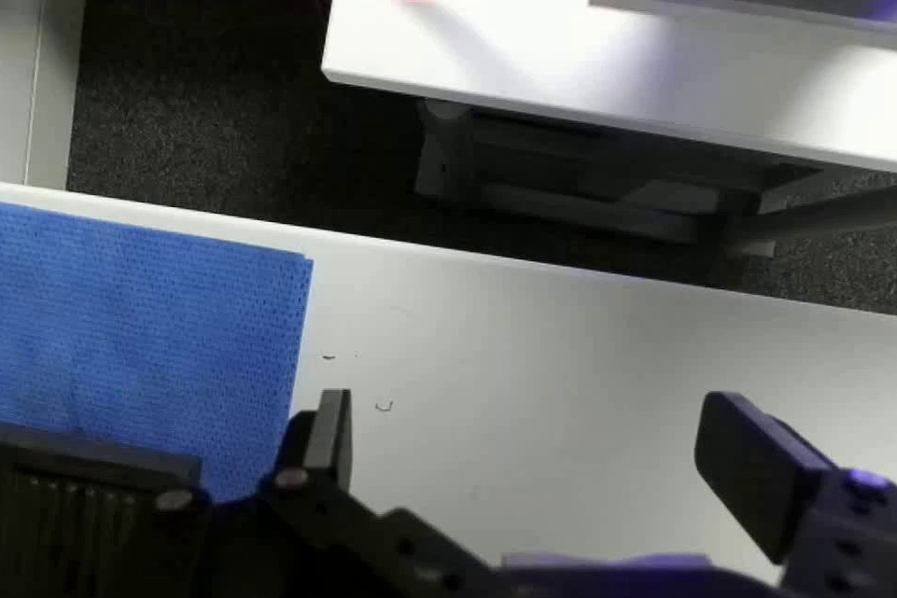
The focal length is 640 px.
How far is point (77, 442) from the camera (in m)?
0.335
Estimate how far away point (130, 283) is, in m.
0.331
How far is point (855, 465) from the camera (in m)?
0.288
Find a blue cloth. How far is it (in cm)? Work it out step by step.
Pixel: (71, 316)
Opposite edges: (43, 429), (80, 217)
Apparent size = sqrt((80 - 43)^2 + (429 - 217)^2) = 215 px
Physical size: about 11.5 cm
Depth = focal length * physical size / apparent size = 640 * 11.5 / 215 = 34.2 cm
